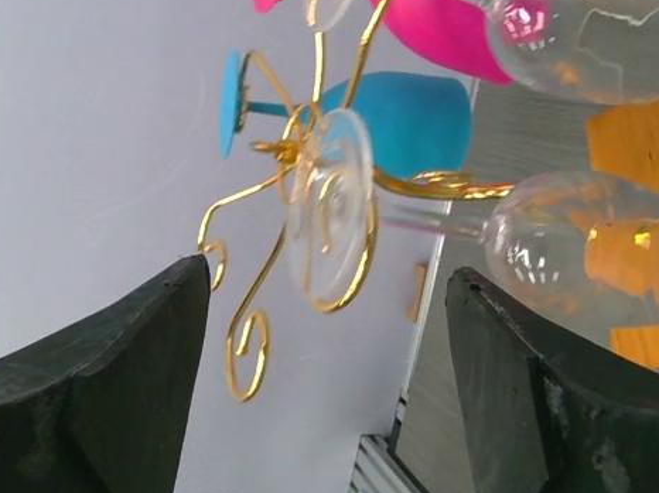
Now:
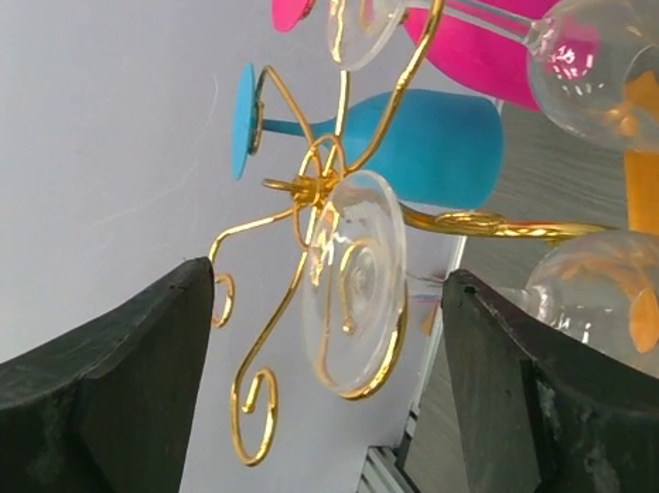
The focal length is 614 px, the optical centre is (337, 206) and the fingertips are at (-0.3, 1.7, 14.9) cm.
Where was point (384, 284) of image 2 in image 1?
[354, 206]
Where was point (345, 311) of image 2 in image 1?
[324, 234]
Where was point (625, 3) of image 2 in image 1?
out of view
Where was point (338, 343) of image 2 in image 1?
[318, 263]
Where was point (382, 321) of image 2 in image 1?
[353, 238]
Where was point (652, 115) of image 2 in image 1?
[602, 67]
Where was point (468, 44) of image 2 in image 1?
[436, 23]
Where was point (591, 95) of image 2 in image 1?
[544, 49]
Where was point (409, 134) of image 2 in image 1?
[385, 110]
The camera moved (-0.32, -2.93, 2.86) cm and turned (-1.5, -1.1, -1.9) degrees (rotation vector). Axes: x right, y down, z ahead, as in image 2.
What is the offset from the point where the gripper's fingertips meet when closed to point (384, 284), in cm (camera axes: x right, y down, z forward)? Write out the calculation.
In image 1: (354, 206)
Lens distortion: small
With the camera's turn undone = (354, 206) rotated by (1.5, 1.1, 1.9) degrees = (366, 191)
Disparity in y = 191 − 284 = -93 px
Pixels from centre = 191 − 206 = -15 px
Depth = (focal length × move down − pixels from centre × move ahead) ÷ disparity = (614 × (-2.93) − (-15) × 2.86) ÷ (-93) = (-1799.02 − (-42.9)) ÷ (-93) = -1756.12 ÷ (-93) = 18.9 cm
Right of the camera = (x − centre x) × depth ÷ focal length = (384 − 337) × 18.9 ÷ 614 = 1.4 cm
Down from the camera = (y − centre y) × depth ÷ focal length = (284 − 206) × 18.9 ÷ 614 = 2.4 cm
Offset = (right, down, depth) − fingertips = (1.4, 2.4, 18.9) − (-0.3, 1.7, 14.9) = (1.7, 0.7, 4.0) cm
If I closed now, would that point be between the fingertips? no
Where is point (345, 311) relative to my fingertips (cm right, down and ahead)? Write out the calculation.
In image 1: (324, 234)
Lens distortion: small
With the camera's turn undone = (324, 234) rotated by (1.5, 1.1, 1.9) degrees = (335, 218)
Disparity in y = 218 − 311 = -93 px
Pixels from centre = 218 − 206 = 12 px
Depth = (focal length × move down − pixels from centre × move ahead) ÷ disparity = (614 × (-2.93) − 12 × 2.86) ÷ (-93) = (-1799.02 − 34.32) ÷ (-93) = -1833.34 ÷ (-93) = 19.7 cm
Right of the camera = (x − centre x) × depth ÷ focal length = (345 − 337) × 19.7 ÷ 614 = 0.3 cm
Down from the camera = (y − centre y) × depth ÷ focal length = (311 − 206) × 19.7 ÷ 614 = 3.4 cm
Offset = (right, down, depth) − fingertips = (0.3, 3.4, 19.7) − (-0.3, 1.7, 14.9) = (0.6, 1.7, 4.8) cm
If I closed now, would that point be between the fingertips? no
